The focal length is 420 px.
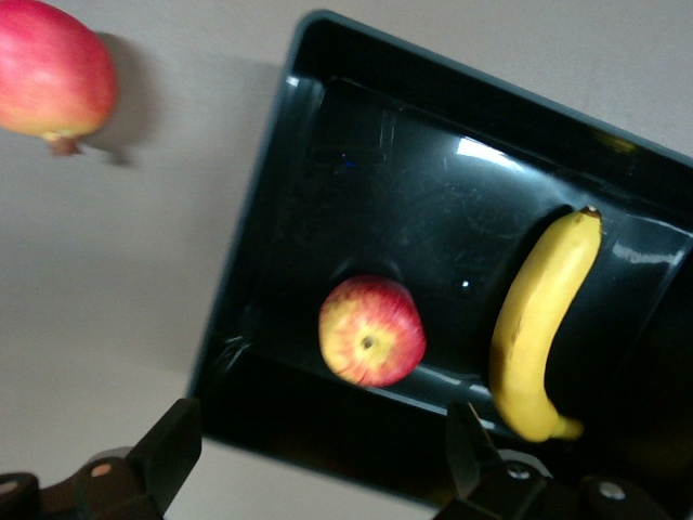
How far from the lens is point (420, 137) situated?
0.974 feet

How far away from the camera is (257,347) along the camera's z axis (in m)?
0.342

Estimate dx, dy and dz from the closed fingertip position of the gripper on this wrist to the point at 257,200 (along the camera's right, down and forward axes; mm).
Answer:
(-40, -97, 64)

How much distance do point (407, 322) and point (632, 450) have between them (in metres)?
0.205

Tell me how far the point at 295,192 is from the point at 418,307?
12.9cm

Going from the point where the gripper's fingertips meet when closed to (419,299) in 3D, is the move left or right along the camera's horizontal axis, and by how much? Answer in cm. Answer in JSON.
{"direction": "right", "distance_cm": 6.5}

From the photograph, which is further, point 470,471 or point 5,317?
point 5,317

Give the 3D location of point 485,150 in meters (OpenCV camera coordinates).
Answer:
(0.097, -0.082, 0.299)

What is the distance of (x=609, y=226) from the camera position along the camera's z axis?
31.2cm

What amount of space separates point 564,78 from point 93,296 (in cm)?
38.6

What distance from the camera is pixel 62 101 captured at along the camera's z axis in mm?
237

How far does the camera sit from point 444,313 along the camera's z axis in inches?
13.00

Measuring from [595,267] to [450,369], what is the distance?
137 millimetres

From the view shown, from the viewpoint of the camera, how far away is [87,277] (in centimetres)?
32.8

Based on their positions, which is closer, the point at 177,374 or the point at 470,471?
the point at 470,471

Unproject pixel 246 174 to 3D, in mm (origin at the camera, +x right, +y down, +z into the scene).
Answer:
(-76, -65, 306)

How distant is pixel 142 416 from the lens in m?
0.361

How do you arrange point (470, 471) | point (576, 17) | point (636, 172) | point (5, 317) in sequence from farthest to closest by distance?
point (5, 317) → point (576, 17) → point (636, 172) → point (470, 471)

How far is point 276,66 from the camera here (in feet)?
0.940

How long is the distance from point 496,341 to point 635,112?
0.619ft

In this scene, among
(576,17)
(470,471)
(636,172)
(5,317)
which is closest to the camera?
(470,471)

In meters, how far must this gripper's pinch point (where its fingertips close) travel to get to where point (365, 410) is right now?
0.177

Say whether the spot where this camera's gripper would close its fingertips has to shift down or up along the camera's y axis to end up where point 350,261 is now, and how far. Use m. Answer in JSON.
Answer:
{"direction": "up", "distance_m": 0.065}

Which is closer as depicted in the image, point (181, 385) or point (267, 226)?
point (267, 226)

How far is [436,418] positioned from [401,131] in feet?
0.759

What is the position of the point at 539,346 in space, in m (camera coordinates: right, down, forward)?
(0.133, 0.057, 0.294)

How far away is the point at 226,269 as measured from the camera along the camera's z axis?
0.218m
